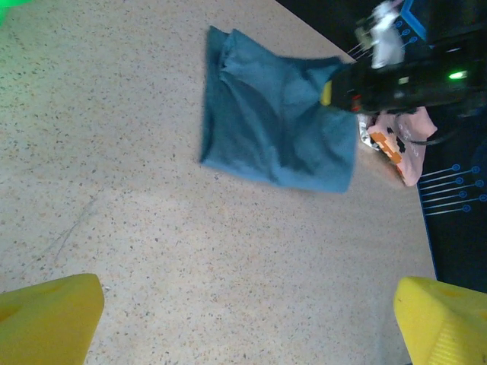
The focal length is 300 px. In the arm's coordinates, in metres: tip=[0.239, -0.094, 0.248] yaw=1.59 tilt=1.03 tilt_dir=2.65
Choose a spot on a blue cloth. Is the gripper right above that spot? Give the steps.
Blue cloth: pixel (269, 132)
Spot straight below the gripper: (83, 293)
Offset right in the picture ≈ 0.216 m
Offset up in the picture ≈ 0.240 m
Picture right, in the arm's axes = (cos(yaw), sin(yaw)) = (cos(1.59), sin(1.59)) = (-0.019, 1.000)
Picture up, in the arm's axes = (-sin(yaw), cos(yaw)) = (-1.000, -0.019)
Move = offset right × picture right + offset up × picture up = 0.216 × (-0.019, 1.000) + 0.240 × (-1.000, -0.019) = (-0.244, 0.211) m
Target = tip + move = (0.239, -0.094) + (-0.244, 0.211) = (-0.005, 0.117) m
Distance to move = √((-0.244)² + 0.211²) = 0.323 m
Lined up (within 0.02 m)? 0.323 ≥ 0.02, so no
